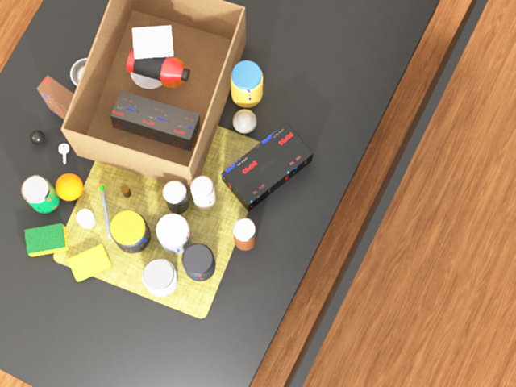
The box seen at (267, 166) has a depth from the camera of eight feet.
The actual distance between point (117, 285) and point (247, 244) is close to one foot.
The camera's distance to point (247, 244) comes out to eight feet.
Measured point to point, point (147, 225) and the box seen at (267, 166) are one foot apart.
The distance from the camera to point (305, 131) is eight feet.
